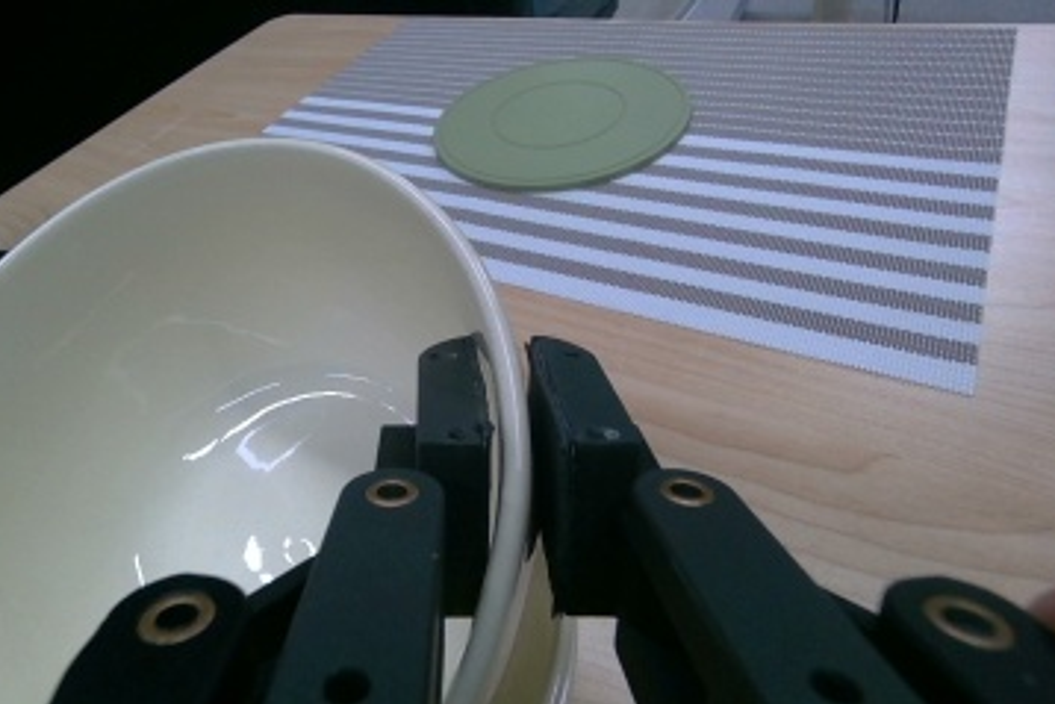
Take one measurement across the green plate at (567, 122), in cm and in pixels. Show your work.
Physical span ~ 15.8 cm
Edges: (434, 140), (692, 108)
Span in the image = sqrt((692 - 434)**2 + (140 - 108)**2) = 260 px
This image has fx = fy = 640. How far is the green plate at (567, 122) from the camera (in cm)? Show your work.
Distance = focal length * physical span / span in the image = 640 * 15.8 / 260 = 38.9 cm
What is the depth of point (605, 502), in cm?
7.5
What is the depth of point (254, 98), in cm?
53.6
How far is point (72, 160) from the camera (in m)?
0.53
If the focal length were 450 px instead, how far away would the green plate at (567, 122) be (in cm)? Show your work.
Distance = focal length * physical span / span in the image = 450 * 15.8 / 260 = 27.3 cm
